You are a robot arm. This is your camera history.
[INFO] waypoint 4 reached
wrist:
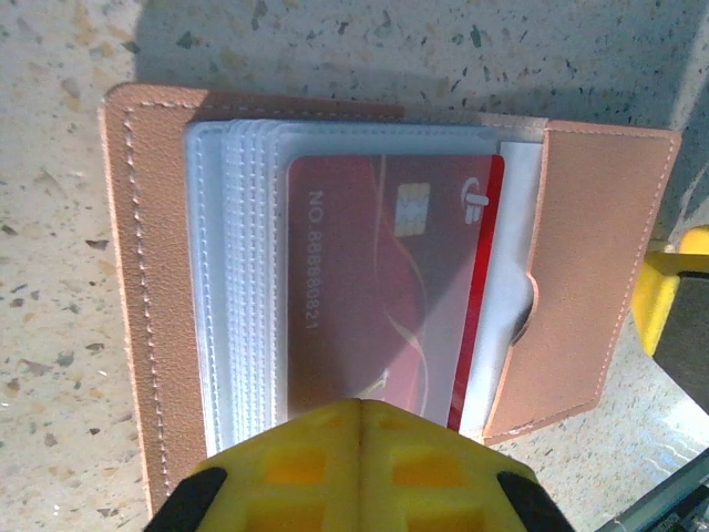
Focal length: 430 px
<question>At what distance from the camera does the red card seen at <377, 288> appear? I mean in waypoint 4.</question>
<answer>3 inches</answer>
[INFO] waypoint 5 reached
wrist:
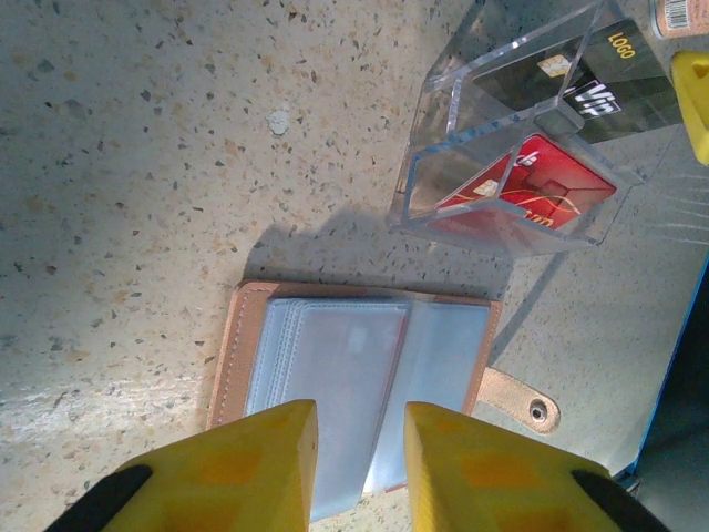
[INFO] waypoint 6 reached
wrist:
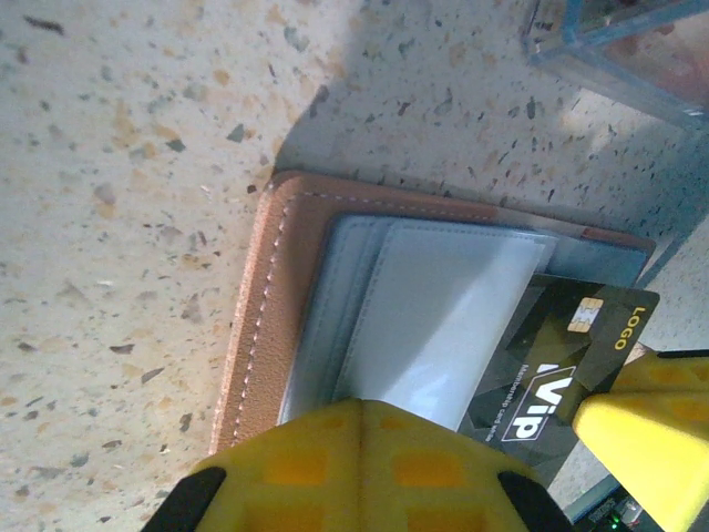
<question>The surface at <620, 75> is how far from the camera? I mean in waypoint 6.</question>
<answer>4 inches</answer>
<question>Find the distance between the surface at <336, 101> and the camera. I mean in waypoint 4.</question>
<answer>3 inches</answer>
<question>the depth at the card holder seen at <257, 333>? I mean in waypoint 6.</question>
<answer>3 inches</answer>
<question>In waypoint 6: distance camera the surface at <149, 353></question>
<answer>3 inches</answer>
